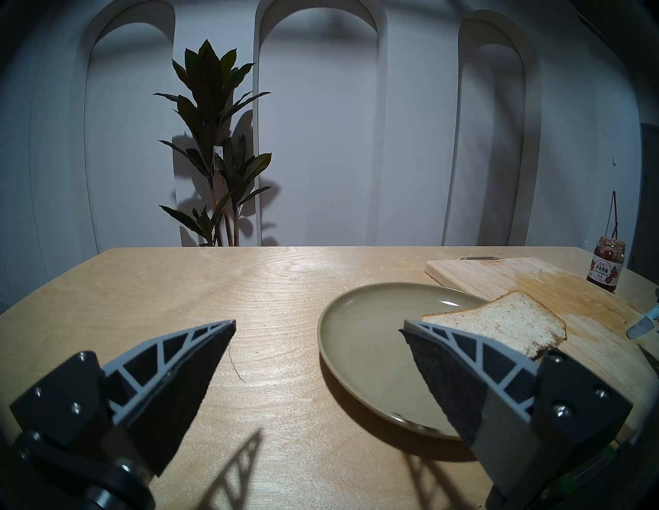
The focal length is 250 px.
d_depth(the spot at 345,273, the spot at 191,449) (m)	0.27
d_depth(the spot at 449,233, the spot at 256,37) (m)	0.65
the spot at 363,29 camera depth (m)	1.47
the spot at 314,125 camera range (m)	1.63
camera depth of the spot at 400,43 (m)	1.35
